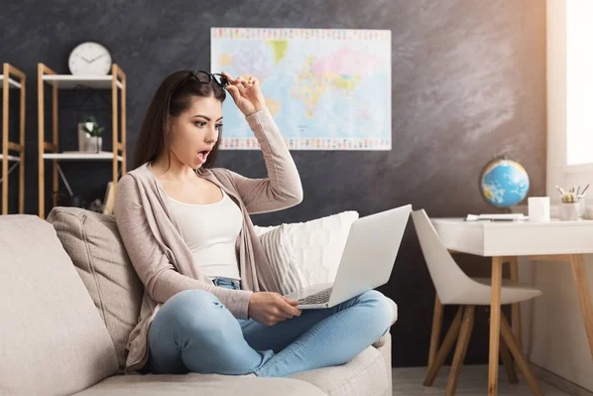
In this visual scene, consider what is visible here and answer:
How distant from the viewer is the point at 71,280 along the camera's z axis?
1.80 metres

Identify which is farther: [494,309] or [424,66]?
[424,66]

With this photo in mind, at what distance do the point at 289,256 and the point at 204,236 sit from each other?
39 cm

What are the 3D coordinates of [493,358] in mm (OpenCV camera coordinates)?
(777, 634, 2837)

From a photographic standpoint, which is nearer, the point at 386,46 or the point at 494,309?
the point at 494,309

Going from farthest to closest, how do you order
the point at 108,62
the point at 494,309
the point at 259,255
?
the point at 108,62, the point at 494,309, the point at 259,255

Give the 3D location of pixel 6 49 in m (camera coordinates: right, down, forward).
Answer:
(-1.41, -0.72, 3.50)

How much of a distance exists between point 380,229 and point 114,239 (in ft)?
2.45

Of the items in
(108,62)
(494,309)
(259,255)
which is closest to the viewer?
(259,255)

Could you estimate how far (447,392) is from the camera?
306 centimetres

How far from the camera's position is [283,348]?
2009mm

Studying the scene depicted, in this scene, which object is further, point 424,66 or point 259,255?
point 424,66

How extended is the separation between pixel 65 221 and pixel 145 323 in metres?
0.37

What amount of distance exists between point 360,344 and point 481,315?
2.01m

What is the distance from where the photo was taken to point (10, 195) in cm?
354

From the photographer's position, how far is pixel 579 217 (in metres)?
2.90

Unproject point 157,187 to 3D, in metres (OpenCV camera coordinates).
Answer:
(-0.40, -0.03, 2.07)

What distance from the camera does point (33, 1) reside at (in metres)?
3.51

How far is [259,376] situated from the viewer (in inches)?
68.0

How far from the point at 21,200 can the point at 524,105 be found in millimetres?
2557

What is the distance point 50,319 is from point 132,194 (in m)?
0.51

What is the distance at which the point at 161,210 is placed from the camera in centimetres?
202

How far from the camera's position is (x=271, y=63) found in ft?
11.8
